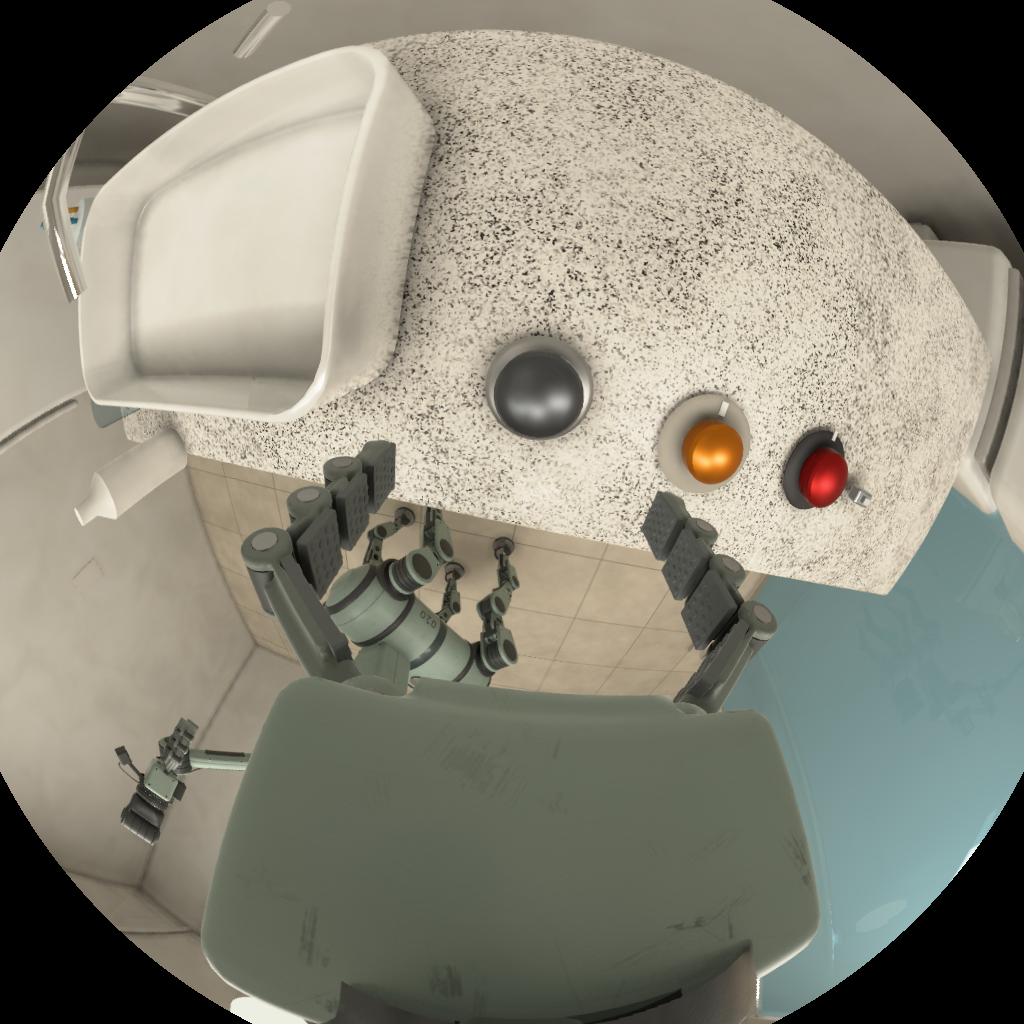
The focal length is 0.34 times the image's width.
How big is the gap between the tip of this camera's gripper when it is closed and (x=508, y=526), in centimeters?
127.5

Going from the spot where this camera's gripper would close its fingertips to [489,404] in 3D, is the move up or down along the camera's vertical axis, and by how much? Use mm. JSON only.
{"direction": "up", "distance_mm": 89}

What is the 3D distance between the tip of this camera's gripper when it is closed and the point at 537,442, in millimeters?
196

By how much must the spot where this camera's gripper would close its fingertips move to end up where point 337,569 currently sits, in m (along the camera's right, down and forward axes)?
(-0.062, 0.029, -0.050)

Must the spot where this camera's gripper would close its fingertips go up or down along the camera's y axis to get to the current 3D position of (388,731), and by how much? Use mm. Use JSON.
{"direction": "down", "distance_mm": 37}

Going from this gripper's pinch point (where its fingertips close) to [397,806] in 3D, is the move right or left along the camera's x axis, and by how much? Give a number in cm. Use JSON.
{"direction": "left", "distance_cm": 1.9}

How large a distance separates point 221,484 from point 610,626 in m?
2.29

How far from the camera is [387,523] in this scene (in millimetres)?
1282

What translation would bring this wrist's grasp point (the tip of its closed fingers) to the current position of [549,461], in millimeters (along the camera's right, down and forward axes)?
(31, -40, 196)

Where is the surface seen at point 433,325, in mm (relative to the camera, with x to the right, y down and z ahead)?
(-72, -172, 282)

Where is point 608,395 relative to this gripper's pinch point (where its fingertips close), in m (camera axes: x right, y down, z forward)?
(0.084, -0.099, 0.155)

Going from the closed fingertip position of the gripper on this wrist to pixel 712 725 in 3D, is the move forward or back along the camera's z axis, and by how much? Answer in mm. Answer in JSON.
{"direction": "back", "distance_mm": 109}

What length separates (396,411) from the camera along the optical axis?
0.33 m

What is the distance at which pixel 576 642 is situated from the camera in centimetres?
179.1

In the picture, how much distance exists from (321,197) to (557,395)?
31.0 centimetres

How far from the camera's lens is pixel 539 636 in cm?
178.4

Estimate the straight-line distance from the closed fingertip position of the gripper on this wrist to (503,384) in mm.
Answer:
150

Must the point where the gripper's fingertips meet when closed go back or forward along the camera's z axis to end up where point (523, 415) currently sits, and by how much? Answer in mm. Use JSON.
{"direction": "forward", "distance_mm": 125}

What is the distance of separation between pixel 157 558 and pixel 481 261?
2.32 m

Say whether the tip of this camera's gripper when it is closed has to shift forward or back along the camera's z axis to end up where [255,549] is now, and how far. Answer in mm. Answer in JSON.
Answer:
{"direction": "back", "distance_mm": 79}
